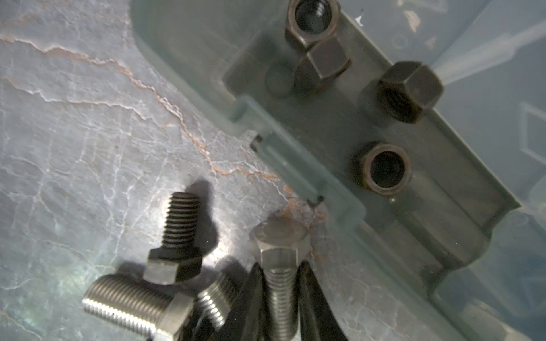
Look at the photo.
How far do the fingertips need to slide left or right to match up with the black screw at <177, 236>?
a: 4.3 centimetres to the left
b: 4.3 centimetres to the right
a
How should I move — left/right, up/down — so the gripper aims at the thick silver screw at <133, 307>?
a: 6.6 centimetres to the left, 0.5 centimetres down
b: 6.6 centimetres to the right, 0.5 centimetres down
a
